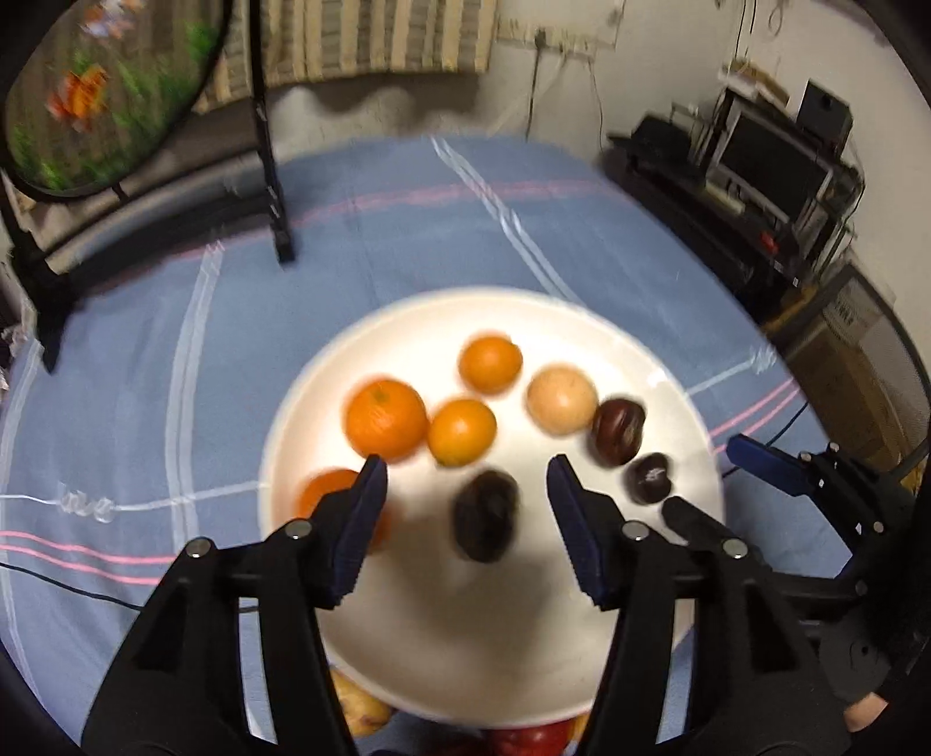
Measured across, the pale round fruit located at x=562, y=399 comes to 1.7in.
Measured across, the blurred dark brown fruit located at x=486, y=515 comes to 1.2in.
The real-world distance between the white plate located at x=443, y=628 and the pale round fruit located at x=562, y=399 is approximately 5.5in.
